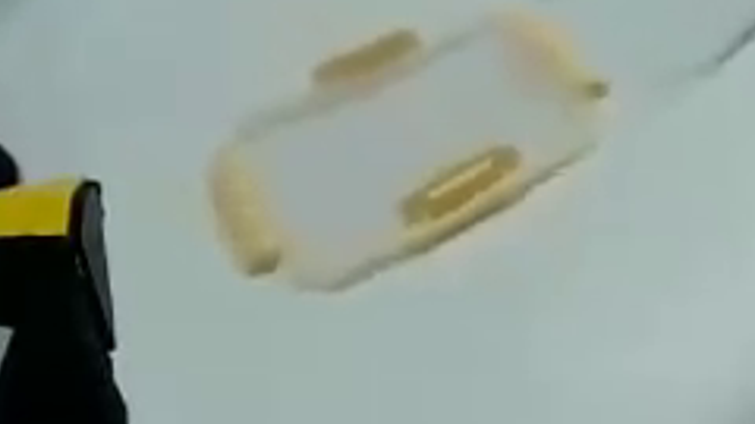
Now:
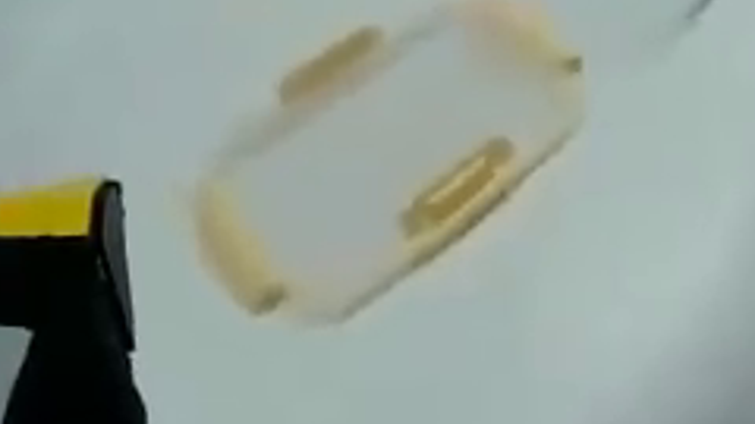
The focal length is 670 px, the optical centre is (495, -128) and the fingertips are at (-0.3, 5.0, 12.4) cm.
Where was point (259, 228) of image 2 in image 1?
[266, 196]
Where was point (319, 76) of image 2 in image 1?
[352, 68]
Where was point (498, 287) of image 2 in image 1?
[483, 284]
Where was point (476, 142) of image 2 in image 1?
[483, 147]
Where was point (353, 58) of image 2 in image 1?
[385, 58]
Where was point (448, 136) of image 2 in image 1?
[460, 140]
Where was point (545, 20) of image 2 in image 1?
[573, 45]
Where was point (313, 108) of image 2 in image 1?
[339, 97]
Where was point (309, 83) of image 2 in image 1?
[343, 72]
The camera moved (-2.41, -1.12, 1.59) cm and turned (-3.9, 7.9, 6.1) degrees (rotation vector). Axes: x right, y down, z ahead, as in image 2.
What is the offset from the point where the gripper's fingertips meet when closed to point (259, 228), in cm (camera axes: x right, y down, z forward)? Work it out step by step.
Same point in image 1: (266, 196)
Lens distortion: too large to triangulate
Depth by eye: about 26.4 cm
Right of the camera: about -10.9 cm
Down from the camera: about 16.5 cm
Offset = (right, down, depth) - fingertips = (-10.9, 16.5, 26.4) - (-0.3, 5.0, 12.4) = (-10.6, 11.5, 14.0) cm
Between the fingers? no
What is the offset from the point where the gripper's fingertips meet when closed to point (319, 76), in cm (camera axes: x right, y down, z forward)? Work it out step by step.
Same point in image 1: (352, 68)
Lens distortion: too large to triangulate
Depth by eye: about 31.7 cm
Right of the camera: about -8.8 cm
Down from the camera: about 10.3 cm
Offset = (right, down, depth) - fingertips = (-8.8, 10.3, 31.7) - (-0.3, 5.0, 12.4) = (-8.5, 5.3, 19.3) cm
Between the fingers? no
